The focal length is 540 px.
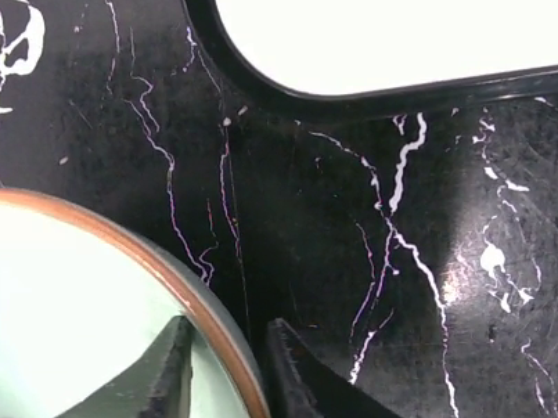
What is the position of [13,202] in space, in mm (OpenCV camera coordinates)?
(-58, -2, 114)

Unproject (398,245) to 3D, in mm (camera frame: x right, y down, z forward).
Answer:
(32, 10, 149)

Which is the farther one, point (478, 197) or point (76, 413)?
point (478, 197)

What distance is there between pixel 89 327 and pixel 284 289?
0.183 ft

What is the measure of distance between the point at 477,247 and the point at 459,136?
29mm

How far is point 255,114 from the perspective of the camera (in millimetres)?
152

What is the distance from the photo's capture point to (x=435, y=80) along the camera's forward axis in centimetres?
9.8

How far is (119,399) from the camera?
86 millimetres

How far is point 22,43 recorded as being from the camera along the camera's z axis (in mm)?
163

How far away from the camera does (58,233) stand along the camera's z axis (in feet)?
0.405

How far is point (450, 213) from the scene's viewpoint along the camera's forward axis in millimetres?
146

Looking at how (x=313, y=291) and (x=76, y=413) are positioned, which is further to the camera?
(x=313, y=291)

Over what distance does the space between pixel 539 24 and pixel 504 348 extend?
88 millimetres

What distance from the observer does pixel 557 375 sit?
14.6cm

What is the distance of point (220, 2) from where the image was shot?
0.091 metres

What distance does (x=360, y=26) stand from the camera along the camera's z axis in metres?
0.094

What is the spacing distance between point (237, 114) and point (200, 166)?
0.061ft

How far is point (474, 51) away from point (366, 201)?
2.37 inches

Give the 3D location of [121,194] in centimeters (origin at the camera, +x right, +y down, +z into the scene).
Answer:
(-4.8, -0.4, 16.4)

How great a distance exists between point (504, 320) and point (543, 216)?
29 mm

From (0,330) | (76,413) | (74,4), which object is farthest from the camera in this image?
(74,4)

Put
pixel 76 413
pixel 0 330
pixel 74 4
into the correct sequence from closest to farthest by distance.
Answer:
pixel 76 413 < pixel 0 330 < pixel 74 4
